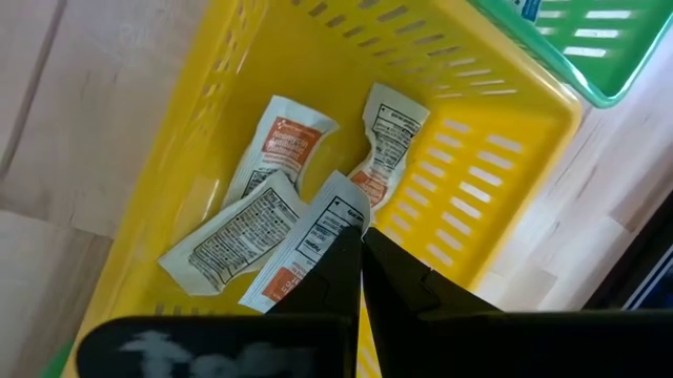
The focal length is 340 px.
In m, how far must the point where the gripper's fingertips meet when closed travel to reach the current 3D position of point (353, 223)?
0.009

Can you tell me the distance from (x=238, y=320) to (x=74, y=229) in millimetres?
125

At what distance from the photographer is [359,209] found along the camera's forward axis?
4.46 inches

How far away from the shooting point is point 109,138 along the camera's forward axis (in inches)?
4.64

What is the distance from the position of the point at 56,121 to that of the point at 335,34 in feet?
0.33

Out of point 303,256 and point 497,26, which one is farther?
point 303,256

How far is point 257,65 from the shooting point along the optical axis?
12.4 centimetres

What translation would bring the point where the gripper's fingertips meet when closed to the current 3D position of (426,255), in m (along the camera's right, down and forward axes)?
(0.027, 0.009, 0.033)

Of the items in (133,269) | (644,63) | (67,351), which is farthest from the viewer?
(67,351)

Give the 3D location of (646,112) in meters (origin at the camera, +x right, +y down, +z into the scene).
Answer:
(0.192, -0.047, 0.210)

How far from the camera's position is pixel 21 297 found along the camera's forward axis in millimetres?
128

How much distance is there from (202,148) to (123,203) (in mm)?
36

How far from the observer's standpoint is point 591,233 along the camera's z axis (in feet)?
0.78

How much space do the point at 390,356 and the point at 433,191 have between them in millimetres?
85

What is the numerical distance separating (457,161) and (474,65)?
1.77 inches

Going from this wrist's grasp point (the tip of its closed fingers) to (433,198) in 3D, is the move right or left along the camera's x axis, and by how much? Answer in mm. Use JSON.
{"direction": "right", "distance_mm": 31}

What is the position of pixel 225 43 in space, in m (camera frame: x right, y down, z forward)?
(-0.024, -0.032, 0.076)

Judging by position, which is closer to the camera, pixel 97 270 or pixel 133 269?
pixel 133 269

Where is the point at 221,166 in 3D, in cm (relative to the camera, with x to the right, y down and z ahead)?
(-4.4, -0.9, 13.2)

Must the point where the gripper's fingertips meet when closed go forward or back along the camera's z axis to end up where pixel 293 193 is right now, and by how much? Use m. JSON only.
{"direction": "forward", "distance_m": 0.031}

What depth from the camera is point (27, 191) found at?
11.6 centimetres

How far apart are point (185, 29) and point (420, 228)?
0.12 meters

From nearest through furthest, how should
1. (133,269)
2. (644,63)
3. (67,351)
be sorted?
(133,269) → (644,63) → (67,351)

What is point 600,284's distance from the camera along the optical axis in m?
0.27

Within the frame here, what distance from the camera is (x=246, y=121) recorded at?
12.9 centimetres

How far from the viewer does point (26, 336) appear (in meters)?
0.13
